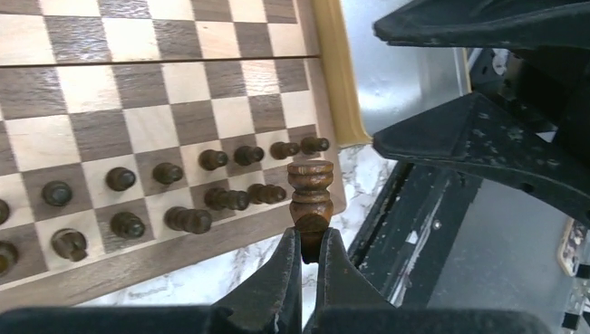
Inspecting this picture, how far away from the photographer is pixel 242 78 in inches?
12.49

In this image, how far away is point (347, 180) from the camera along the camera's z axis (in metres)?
0.406

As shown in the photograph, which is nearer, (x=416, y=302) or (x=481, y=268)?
(x=416, y=302)

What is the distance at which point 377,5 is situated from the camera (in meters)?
0.438

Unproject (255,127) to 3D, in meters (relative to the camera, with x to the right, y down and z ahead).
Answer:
(-0.031, -0.031, 0.322)

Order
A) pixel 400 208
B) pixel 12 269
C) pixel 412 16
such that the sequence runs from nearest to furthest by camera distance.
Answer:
pixel 412 16 → pixel 12 269 → pixel 400 208

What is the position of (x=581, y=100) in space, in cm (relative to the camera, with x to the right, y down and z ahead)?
(13.3, -3.1, 17.1)

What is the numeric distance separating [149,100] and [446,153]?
0.649 feet

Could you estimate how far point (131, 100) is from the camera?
273mm

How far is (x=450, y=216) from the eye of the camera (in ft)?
1.631

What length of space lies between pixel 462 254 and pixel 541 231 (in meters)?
0.245

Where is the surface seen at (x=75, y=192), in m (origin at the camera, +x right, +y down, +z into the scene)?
(-0.133, 0.016, 0.252)

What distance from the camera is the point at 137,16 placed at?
277 mm

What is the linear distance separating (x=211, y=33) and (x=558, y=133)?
0.242 m

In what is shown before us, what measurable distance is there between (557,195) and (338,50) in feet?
0.730

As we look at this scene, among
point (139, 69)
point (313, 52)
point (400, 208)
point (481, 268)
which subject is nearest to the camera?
point (139, 69)

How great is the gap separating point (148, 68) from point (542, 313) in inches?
28.48

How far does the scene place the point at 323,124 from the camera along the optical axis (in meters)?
0.360

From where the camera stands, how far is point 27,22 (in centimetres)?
24.5

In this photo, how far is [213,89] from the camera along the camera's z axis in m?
0.304

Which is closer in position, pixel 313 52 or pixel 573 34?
pixel 573 34

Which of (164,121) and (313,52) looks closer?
(164,121)

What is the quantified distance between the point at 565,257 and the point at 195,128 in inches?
28.93
